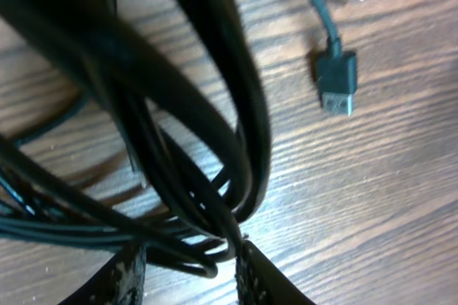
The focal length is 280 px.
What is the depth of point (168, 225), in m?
0.144
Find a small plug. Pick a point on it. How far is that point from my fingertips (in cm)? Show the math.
Where the fingertips would meet: pixel (191, 252), depth ≈ 9.5 cm
Small plug: pixel (337, 62), depth ≈ 11.6 cm
Forward = object depth - fingertip depth = 11.6 - 9.5 = 2.1 cm
Right of the fingertips ≈ 6.1 cm
Down from the fingertips ≈ -7.2 cm
Straight-line distance = √(forward² + right² + down²) = √(2.1² + 6.1² + (-7.2)²) = 9.7 cm
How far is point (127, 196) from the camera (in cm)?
13.8
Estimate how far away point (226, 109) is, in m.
0.126
